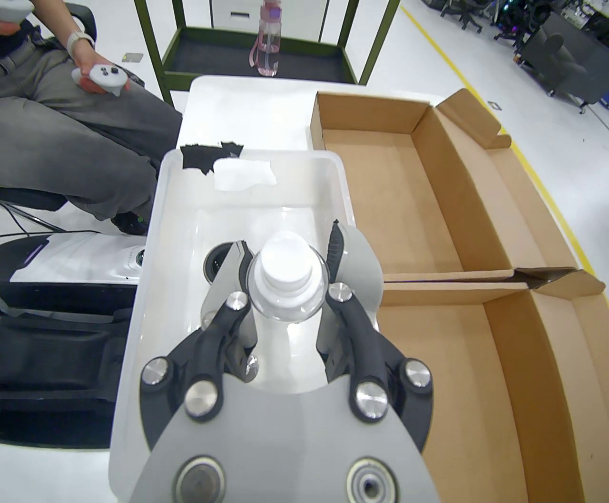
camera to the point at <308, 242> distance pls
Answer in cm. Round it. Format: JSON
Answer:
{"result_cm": 32}
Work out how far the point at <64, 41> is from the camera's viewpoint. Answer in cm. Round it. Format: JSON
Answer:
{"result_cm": 44}
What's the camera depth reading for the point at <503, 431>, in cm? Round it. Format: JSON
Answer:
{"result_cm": 24}
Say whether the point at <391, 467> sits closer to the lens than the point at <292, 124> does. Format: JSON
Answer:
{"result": true}
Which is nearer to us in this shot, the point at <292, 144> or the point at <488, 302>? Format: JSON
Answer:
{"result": "point at <488, 302>"}
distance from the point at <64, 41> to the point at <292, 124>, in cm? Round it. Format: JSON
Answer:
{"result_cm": 56}
